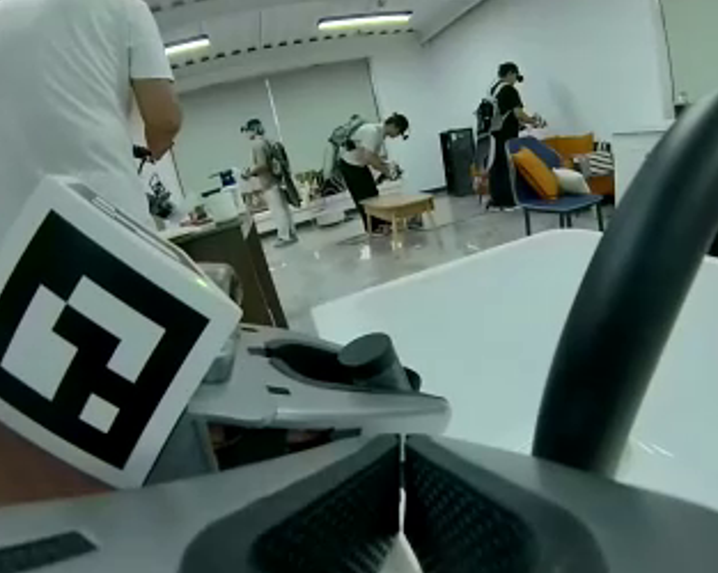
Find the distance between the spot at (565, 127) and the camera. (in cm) Its depth is about 308.8 cm.
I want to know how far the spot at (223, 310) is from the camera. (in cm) Its depth is about 9.0 cm.
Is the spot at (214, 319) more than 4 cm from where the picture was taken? yes
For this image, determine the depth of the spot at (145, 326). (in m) 0.085 m or so.
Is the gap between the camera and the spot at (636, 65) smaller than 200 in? yes
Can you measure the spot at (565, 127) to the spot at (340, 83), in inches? It comes to 121.5 in.
